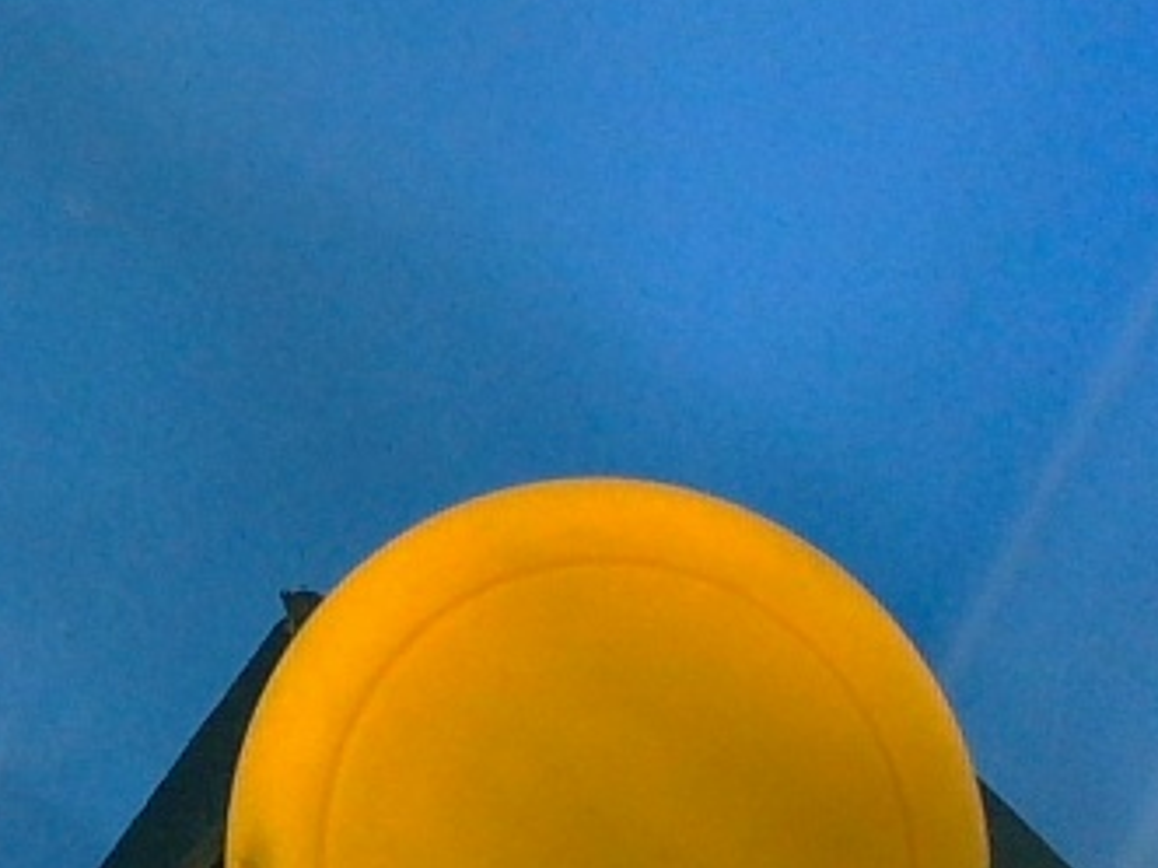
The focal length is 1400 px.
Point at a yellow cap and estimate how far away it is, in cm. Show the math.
Position in the image: (613, 855)
Edge pixels: (232, 817), (981, 817)
Size in pixels = 981 - 232 = 749 px
Actual size ≈ 3.6 cm
Distance from the camera = focal length × actual size / size in pixels = 1400 × 3.6 / 749 = 6.7 cm
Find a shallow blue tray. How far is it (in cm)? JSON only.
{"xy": [5, 96], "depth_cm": 15.0}
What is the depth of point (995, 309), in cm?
16.1
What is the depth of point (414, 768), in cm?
6.8
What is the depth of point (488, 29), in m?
0.161
